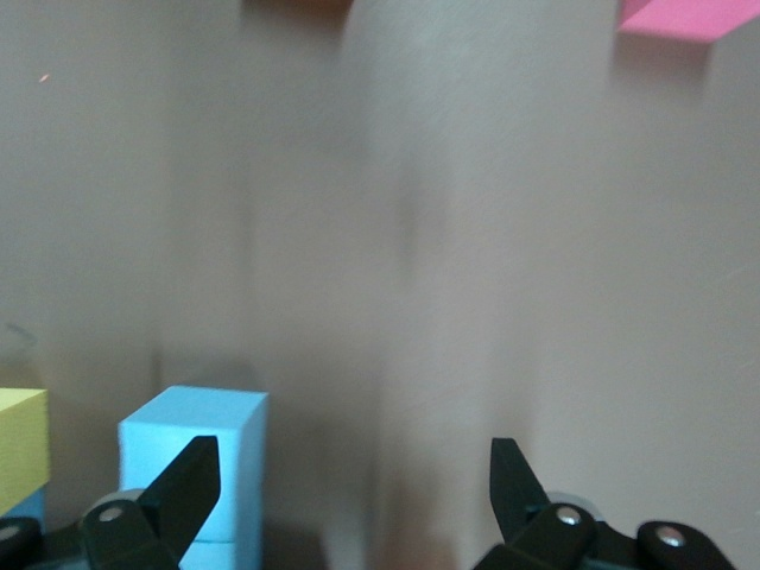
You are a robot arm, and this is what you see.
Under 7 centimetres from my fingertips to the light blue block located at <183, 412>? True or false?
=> False
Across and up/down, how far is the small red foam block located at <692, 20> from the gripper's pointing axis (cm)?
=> Go 18.4 centimetres to the right and 20.5 centimetres up.
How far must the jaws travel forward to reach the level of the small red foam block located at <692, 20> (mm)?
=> 111 millimetres ahead.
